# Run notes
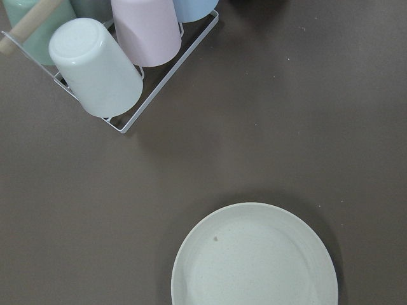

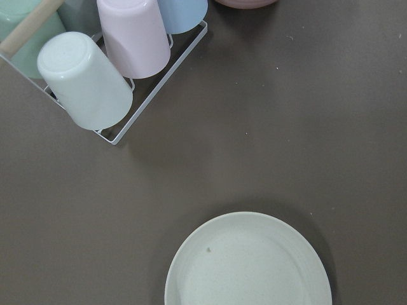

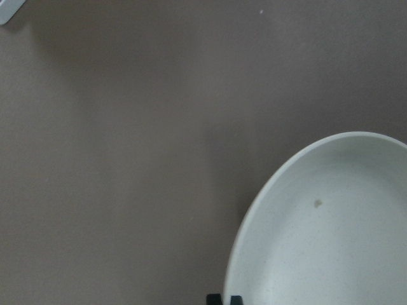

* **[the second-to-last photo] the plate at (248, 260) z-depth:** 38.3 cm.
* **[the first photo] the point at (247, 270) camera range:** 37.9 cm.
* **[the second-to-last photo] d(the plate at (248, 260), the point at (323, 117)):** 22.7 cm.
